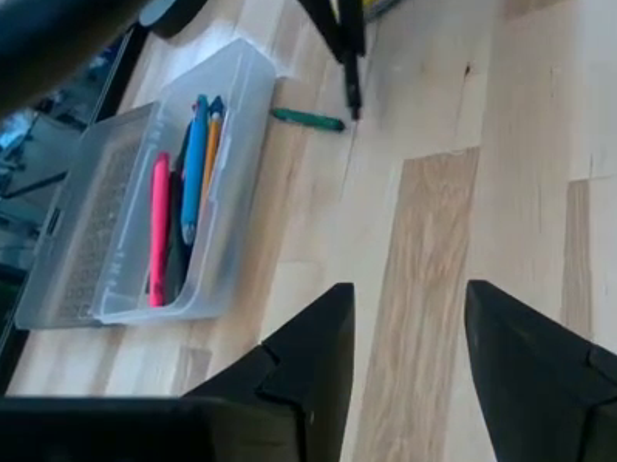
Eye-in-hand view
Input: Using depth, how far is point column 238, row 353 from point column 164, row 139? Round it. Reply in plain English.
Output: 0.22 m or so.
Input: Distance of point column 605, row 302 relative to point column 435, row 91? Round it. Reply in plain English.
Output: Around 0.15 m.
Input: Out of point column 238, row 353 and point column 92, row 158, which is closer in? Reply in plain English.
Output: Point column 238, row 353 is nearer.
